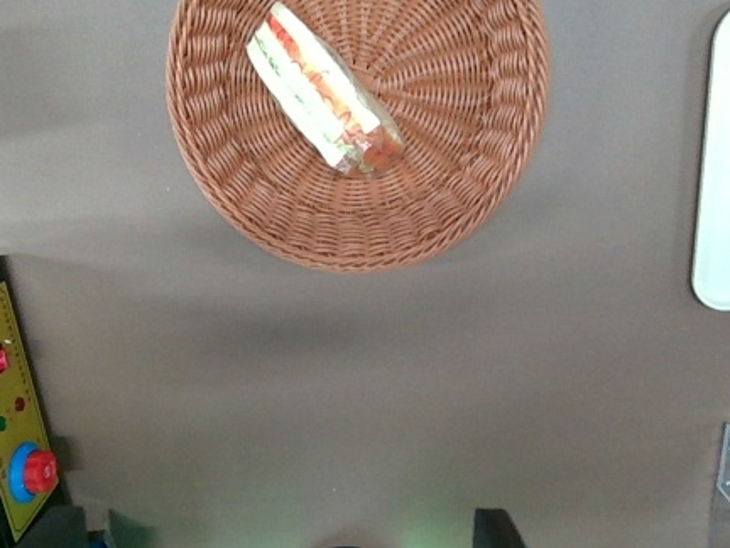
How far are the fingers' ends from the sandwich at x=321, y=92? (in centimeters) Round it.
about 36 centimeters
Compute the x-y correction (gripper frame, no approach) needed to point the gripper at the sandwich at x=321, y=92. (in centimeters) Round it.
1 centimeter to the right, 15 centimeters up
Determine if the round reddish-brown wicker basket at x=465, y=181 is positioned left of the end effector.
nope
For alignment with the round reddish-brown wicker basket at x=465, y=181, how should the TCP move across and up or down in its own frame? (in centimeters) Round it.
12 centimeters to the right, 9 centimeters up
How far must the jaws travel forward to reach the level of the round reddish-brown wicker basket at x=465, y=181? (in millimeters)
about 406 millimeters
